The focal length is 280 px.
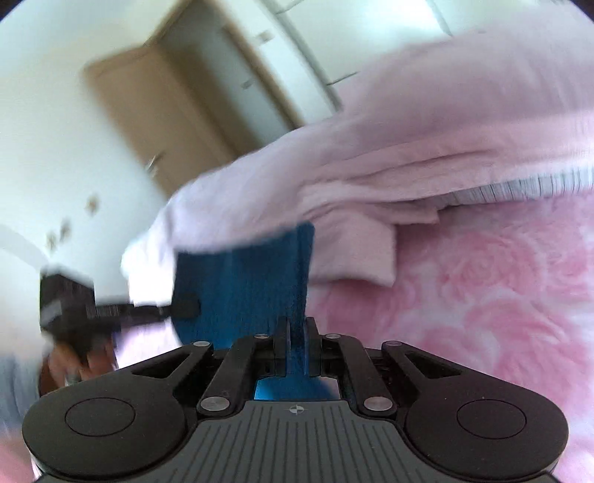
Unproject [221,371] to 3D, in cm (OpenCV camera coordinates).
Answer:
(-2.1, 3.2, 7.1)

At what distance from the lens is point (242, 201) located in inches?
15.85

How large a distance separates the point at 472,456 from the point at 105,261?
2035mm

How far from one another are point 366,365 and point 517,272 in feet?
0.688

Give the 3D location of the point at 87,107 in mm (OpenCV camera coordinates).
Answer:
(-1533, -1091, 1365)

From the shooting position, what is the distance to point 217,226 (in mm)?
430

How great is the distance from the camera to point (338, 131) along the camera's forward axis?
30.6 cm

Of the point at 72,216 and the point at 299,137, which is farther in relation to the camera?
the point at 72,216

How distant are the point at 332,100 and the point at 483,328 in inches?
70.90

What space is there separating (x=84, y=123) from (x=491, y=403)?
2291 mm

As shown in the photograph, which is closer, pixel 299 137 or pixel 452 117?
pixel 452 117

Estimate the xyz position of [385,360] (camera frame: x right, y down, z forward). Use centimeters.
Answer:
(2.9, 3.4, 8.4)

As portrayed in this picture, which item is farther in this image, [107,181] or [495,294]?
[107,181]

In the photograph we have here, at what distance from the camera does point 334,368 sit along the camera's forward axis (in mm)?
92

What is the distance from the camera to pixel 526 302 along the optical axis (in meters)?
0.165

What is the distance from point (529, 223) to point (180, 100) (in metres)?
2.433

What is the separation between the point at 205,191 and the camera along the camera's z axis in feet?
1.713

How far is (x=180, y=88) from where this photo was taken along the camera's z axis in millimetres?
1883

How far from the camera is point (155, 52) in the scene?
1670 millimetres

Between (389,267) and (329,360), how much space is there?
210 millimetres

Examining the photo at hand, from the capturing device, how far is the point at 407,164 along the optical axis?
0.276 metres

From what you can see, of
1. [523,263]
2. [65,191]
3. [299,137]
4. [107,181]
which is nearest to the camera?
[523,263]

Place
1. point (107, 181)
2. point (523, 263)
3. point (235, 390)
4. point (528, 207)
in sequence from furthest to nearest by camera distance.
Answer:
point (107, 181)
point (528, 207)
point (523, 263)
point (235, 390)
